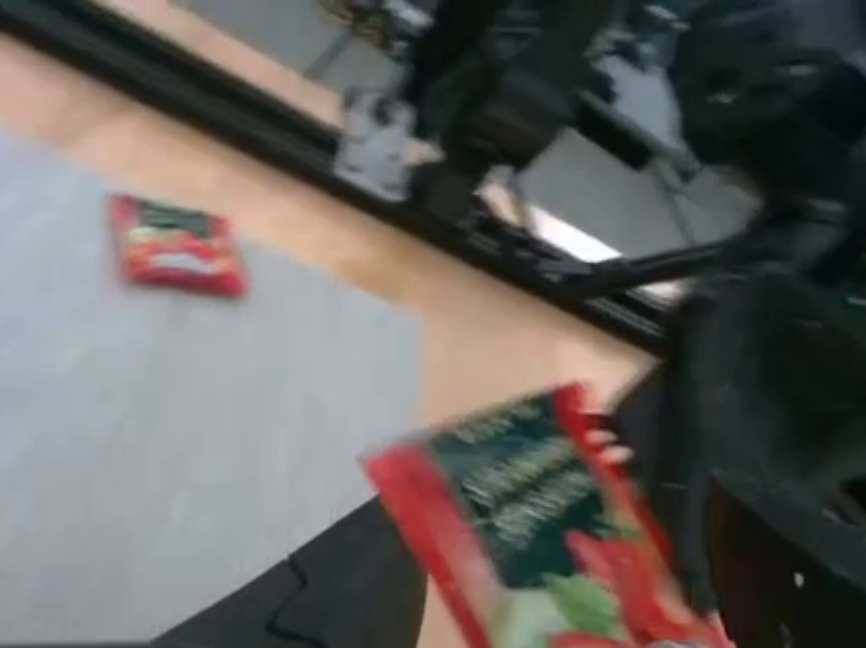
What's the distance from the claw tips to the sachet near (569, 564)? 0.5 in.
